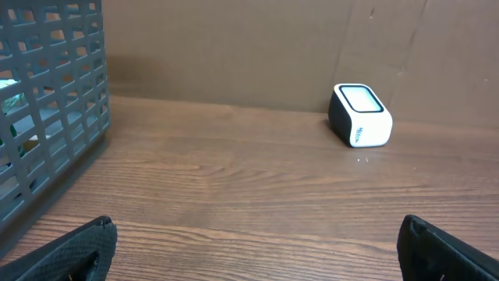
I need the distance from the fingertips to the grey basket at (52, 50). -> Around 11.3 in to the grey basket.
